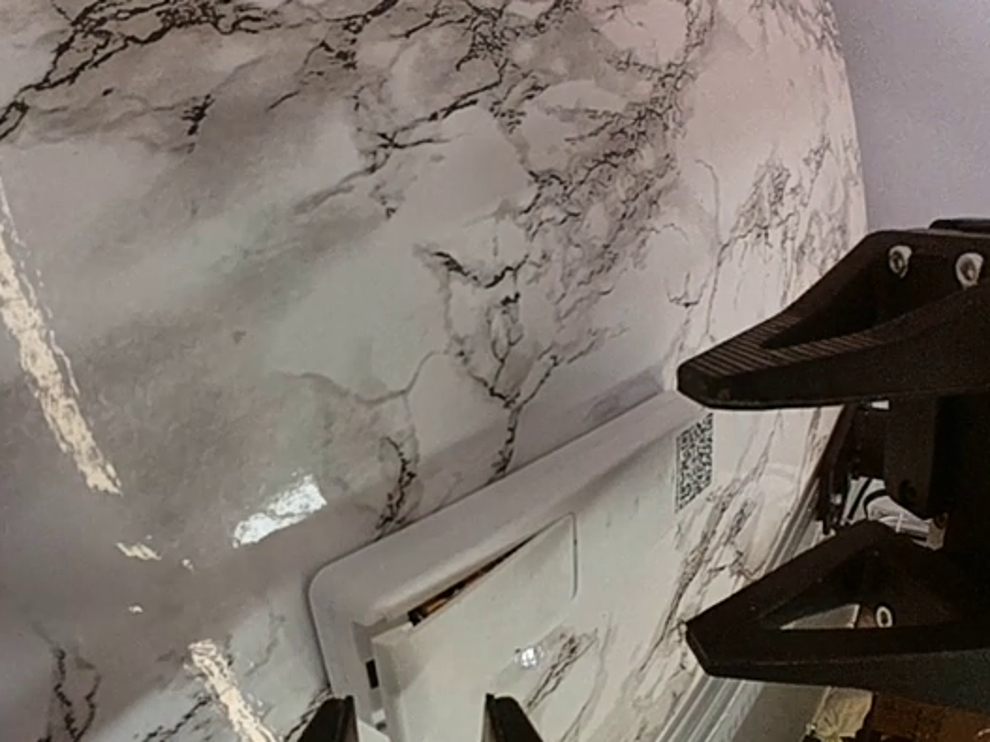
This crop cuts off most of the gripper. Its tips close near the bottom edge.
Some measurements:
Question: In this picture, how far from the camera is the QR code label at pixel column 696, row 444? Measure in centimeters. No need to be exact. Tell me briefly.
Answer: It's 18 cm away.

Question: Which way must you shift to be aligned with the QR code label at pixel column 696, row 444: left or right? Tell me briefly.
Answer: Right, I think.

